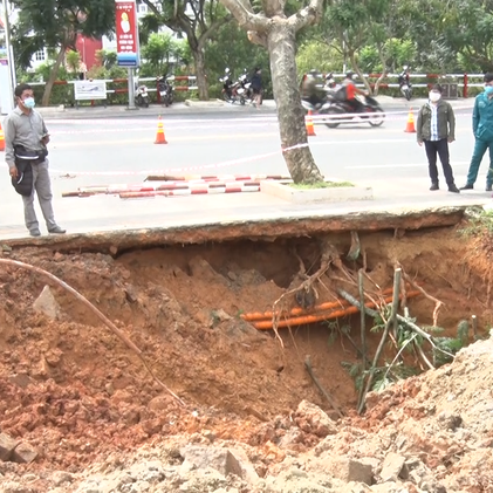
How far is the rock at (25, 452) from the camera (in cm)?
550.4
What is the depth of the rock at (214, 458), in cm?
458.6
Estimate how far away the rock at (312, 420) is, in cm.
640.4
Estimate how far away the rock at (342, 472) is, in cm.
457.4
